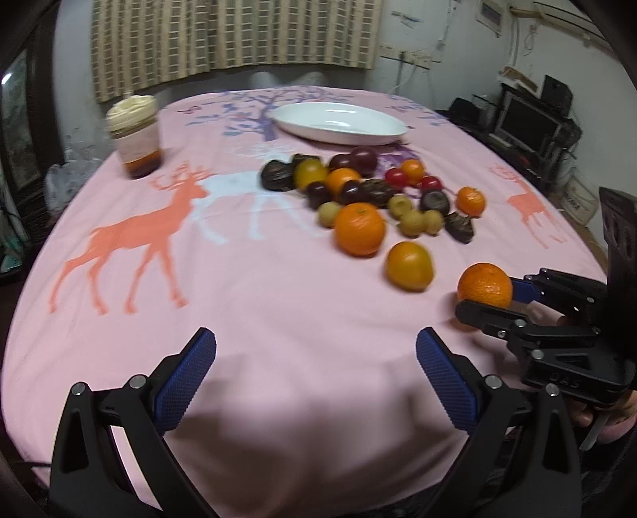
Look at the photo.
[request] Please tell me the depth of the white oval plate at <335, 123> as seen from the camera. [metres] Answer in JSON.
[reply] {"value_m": 0.446}
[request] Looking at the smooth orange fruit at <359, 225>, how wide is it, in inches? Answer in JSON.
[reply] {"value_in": 1.6}
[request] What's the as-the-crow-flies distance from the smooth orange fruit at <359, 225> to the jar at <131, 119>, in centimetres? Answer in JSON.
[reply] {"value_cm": 32.9}
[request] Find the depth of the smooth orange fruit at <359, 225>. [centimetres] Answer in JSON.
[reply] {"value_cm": 18.9}
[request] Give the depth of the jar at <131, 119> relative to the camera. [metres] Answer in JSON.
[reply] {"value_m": 0.218}
